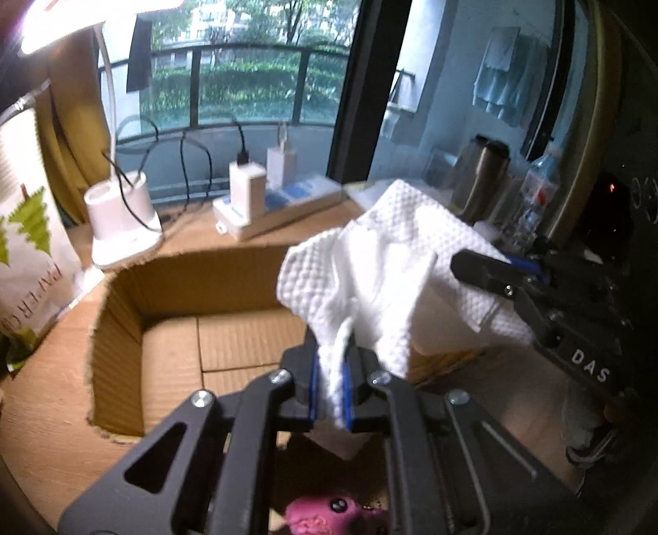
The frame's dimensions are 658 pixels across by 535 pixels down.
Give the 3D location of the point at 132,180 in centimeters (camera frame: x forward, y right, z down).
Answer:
(23.1, -24.2, -10.7)

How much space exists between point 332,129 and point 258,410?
1.800 ft

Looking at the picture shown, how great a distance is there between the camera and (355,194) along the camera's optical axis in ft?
1.298

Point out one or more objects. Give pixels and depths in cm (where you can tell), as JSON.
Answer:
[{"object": "white textured cloth", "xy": [387, 264], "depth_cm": 13.2}, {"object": "pink plush toy", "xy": [329, 515]}, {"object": "open cardboard box", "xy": [230, 329], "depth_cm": 20.0}]

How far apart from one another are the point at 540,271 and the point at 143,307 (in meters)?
0.282

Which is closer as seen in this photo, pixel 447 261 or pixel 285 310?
pixel 447 261

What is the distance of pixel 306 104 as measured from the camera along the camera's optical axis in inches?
17.16

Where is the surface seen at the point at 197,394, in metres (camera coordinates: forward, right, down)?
(0.065, -0.041, 0.041)

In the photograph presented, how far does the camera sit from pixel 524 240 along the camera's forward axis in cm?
37.5

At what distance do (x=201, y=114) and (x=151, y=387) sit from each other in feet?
1.469

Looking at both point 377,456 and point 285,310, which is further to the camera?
point 285,310

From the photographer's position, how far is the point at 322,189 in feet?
1.212

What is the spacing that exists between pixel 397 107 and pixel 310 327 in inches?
88.98

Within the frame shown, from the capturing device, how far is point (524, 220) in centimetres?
35.7

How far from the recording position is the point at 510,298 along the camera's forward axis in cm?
10.2

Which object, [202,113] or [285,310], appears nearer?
[285,310]

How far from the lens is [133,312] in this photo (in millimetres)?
161

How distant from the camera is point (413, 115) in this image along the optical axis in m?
1.788
